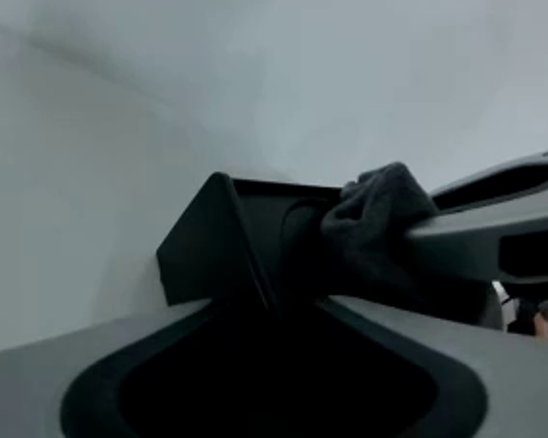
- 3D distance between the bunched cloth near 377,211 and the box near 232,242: 6.9 centimetres
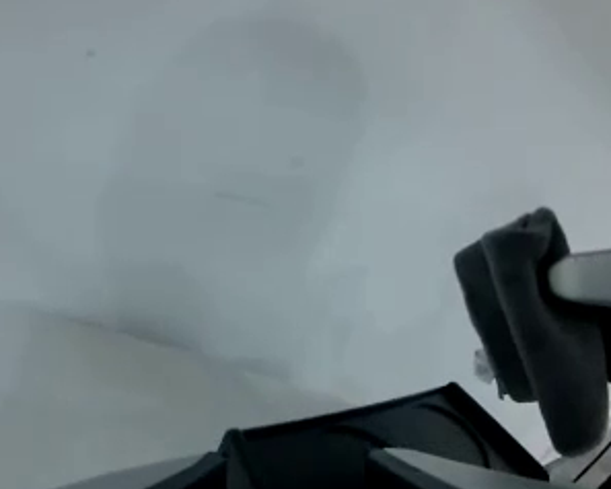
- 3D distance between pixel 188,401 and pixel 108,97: 27.4 centimetres
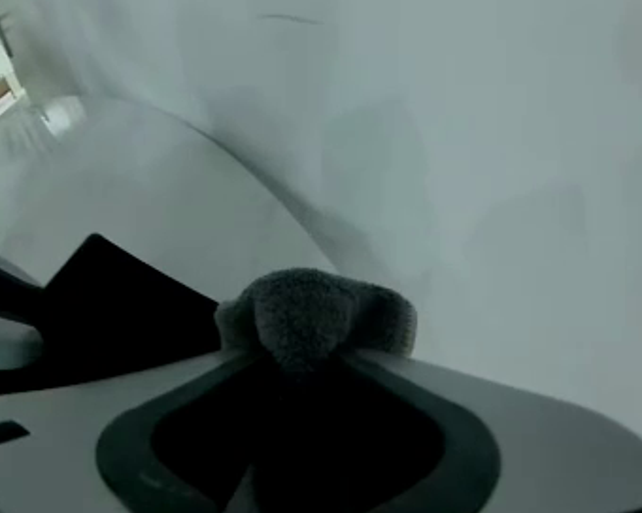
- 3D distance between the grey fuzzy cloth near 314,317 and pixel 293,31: 20.4 centimetres
